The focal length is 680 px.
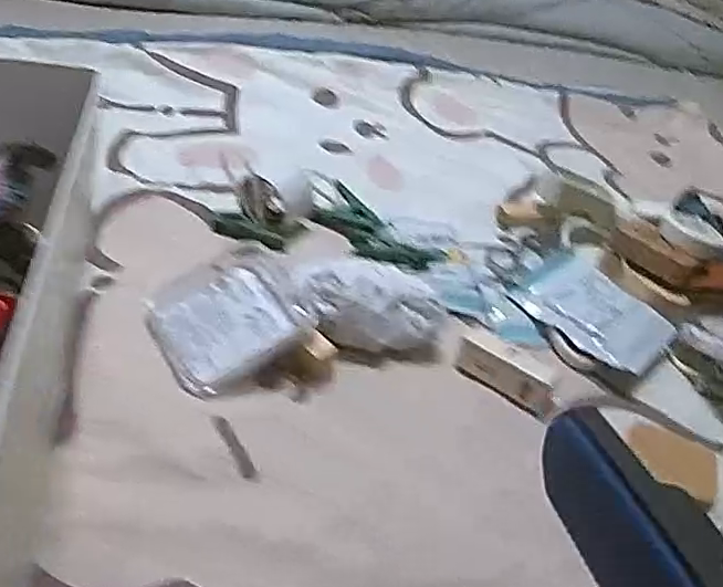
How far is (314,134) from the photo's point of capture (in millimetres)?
554

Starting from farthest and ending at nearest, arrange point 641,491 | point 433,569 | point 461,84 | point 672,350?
point 461,84
point 672,350
point 433,569
point 641,491

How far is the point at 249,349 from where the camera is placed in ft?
1.067

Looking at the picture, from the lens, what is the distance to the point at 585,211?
1.613ft

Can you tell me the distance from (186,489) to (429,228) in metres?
0.255

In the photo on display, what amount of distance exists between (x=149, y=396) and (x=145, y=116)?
0.308 m

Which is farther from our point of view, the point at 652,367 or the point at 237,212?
the point at 237,212

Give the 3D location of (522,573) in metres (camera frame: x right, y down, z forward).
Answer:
(0.070, 0.118, 0.265)

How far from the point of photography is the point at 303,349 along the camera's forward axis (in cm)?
33.3

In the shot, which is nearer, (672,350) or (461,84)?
(672,350)

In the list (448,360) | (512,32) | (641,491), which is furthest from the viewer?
(512,32)

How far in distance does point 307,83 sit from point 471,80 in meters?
0.171

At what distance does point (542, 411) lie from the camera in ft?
1.136

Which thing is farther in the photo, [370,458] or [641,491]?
[370,458]

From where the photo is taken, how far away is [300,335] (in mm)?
331

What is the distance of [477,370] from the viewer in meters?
0.357

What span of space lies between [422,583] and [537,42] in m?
0.903

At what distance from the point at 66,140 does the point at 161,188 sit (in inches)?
3.87

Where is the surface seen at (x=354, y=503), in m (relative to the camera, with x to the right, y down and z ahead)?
(-0.001, 0.090, 0.283)

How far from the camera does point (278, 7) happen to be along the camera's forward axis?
86.2 cm

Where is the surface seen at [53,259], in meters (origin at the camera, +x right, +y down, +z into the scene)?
(-0.105, -0.010, 0.216)

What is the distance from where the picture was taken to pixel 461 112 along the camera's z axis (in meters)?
0.630

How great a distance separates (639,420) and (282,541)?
8.26 inches
